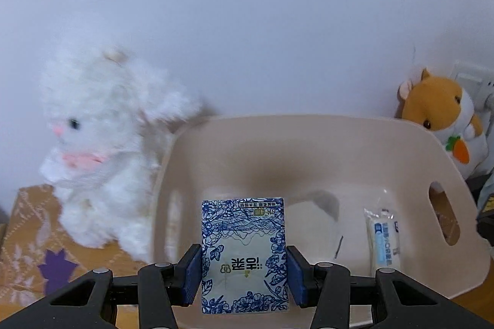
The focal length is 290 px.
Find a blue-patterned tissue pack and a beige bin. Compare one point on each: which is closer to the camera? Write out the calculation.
Blue-patterned tissue pack: pixel (244, 233), depth ~ 13.2 cm
Beige bin: pixel (333, 167), depth ~ 30.0 cm
Compare the depths: 13.2 < 30.0
Closer: blue-patterned tissue pack
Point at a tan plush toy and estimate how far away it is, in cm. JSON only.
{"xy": [436, 102], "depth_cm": 28.5}
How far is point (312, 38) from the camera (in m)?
0.243
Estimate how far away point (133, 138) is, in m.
0.204
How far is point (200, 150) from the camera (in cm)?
27.1
